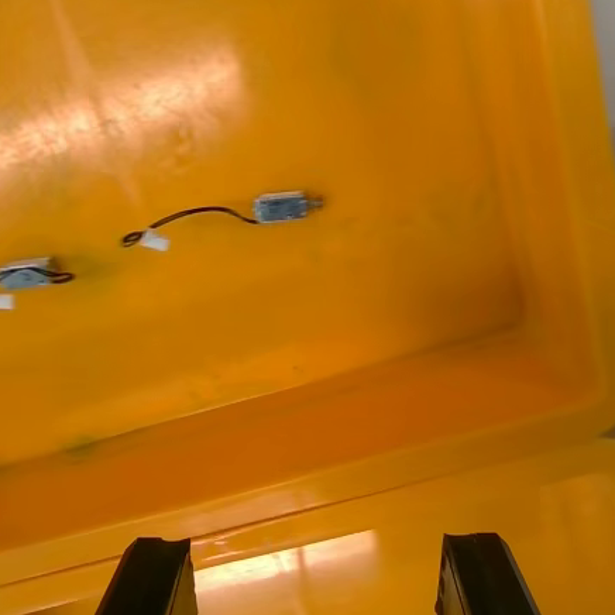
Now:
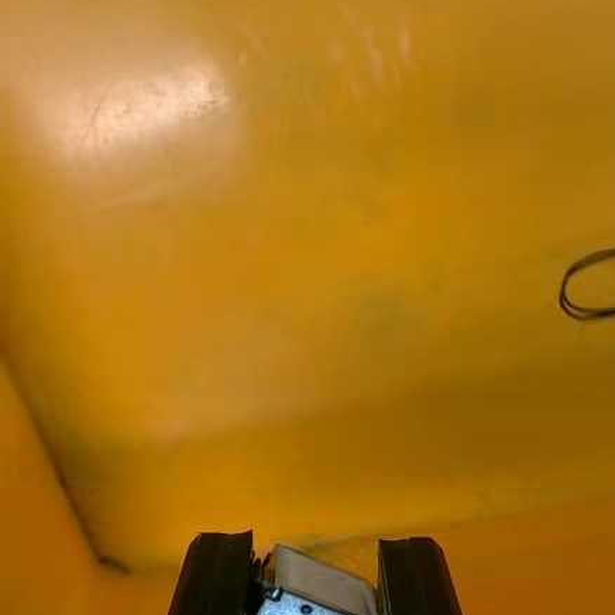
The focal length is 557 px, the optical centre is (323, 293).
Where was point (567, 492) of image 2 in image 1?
[251, 389]
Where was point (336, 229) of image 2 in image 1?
[51, 215]
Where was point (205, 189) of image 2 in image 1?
out of view
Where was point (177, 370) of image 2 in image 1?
out of view
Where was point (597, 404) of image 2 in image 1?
[252, 322]
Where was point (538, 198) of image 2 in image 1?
[172, 185]
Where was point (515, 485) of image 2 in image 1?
[213, 386]
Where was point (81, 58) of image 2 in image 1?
out of view
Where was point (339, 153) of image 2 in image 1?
[42, 166]
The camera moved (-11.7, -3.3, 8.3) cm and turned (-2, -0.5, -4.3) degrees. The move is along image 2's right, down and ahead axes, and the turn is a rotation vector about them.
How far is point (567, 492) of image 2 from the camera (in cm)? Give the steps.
Match in image 1: (251, 389)
Lens distortion: small
Corrected for the turn = (251, 389) rotated by (2, 0.5, 4.3) degrees = (250, 364)
Shift in x = 250 - 567 = -317 px
Pixels from centre = 250 - 323 = -73 px
Depth = (focal length * move right - pixels from centre * move ahead) / shift = (557 * (-11.7) - (-73) * 8.3) / (-317) = (-6516.9 - (-605.9)) / (-317) = -5911 / (-317) = 18.6 cm
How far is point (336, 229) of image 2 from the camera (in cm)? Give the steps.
Match in image 1: (51, 215)
Lens distortion: small
Corrected for the turn = (51, 215) rotated by (2, 0.5, 4.3) degrees = (63, 175)
Shift in x = 63 - 336 = -273 px
Pixels from centre = 63 - 323 = -260 px
Depth = (focal length * move right - pixels from centre * move ahead) / shift = (557 * (-11.7) - (-260) * 8.3) / (-273) = (-6516.9 - (-2158)) / (-273) = -4358.9 / (-273) = 16.0 cm
